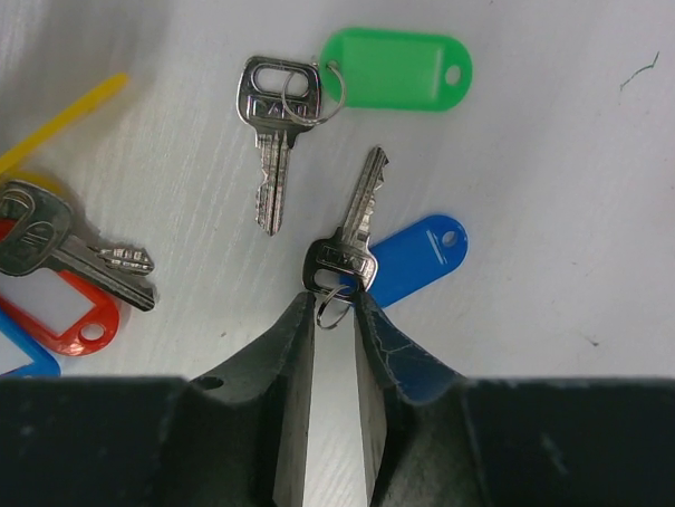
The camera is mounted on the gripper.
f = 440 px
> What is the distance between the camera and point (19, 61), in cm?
Somewhere near 11.1 cm.
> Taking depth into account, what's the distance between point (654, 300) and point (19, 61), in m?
0.245 m or so.
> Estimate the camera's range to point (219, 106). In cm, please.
The camera is 12.5 cm from point (219, 106).
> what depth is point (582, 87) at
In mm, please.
147 mm.
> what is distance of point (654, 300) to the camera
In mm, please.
About 189 mm.
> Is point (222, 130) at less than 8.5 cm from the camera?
No.
